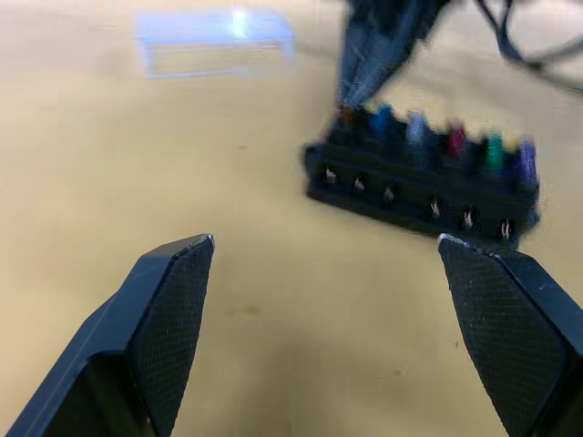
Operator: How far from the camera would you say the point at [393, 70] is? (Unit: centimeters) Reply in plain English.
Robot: The point at [393, 70] lies at roughly 16.0 centimeters from the camera.
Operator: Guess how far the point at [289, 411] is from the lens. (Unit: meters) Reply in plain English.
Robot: In camera coordinates, the point at [289, 411] has a depth of 0.091 meters.
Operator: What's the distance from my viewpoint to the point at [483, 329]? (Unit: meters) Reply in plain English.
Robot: In this image, the depth of the point at [483, 329] is roughly 0.081 meters.
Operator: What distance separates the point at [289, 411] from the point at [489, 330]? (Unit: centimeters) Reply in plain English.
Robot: In the real scene, the point at [289, 411] and the point at [489, 330] are separated by 5.3 centimeters, point to point.
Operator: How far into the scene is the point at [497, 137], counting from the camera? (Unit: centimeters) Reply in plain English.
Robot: Looking through the camera, the point at [497, 137] is about 16.7 centimeters away.
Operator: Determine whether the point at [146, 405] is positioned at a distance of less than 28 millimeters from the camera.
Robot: No
